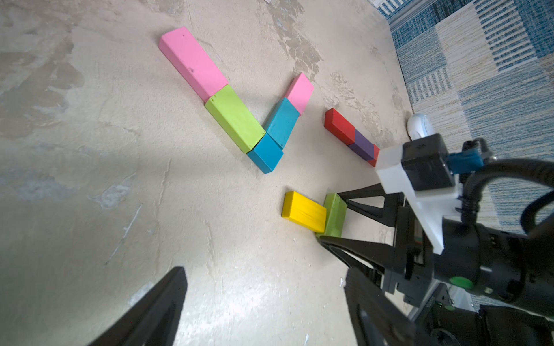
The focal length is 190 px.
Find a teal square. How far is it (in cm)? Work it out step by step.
Location: (265, 154)
Edges: (256, 164), (277, 144)
Size in pixels = √((277 − 256)² + (164 − 144)²) = 29 px
Actual size ≈ 3.1 cm
Depth = focal length × actual size ÷ size in pixels = 190 × 3.1 ÷ 29 = 20.3 cm
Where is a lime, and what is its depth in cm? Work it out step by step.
Location: (235, 118)
Edges: (223, 129), (248, 109)
Size in pixels = √((248 − 223)² + (129 − 109)²) = 32 px
Actual size ≈ 3.1 cm
Depth = focal length × actual size ÷ size in pixels = 190 × 3.1 ÷ 32 = 18.4 cm
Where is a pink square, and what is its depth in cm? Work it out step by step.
Location: (300, 92)
Edges: (288, 87), (310, 98)
Size in pixels = √((310 − 288)² + (98 − 87)²) = 25 px
Actual size ≈ 3.5 cm
Depth = focal length × actual size ÷ size in pixels = 190 × 3.5 ÷ 25 = 26.6 cm
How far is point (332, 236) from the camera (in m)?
0.239
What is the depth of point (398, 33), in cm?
66.9
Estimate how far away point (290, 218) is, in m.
0.209
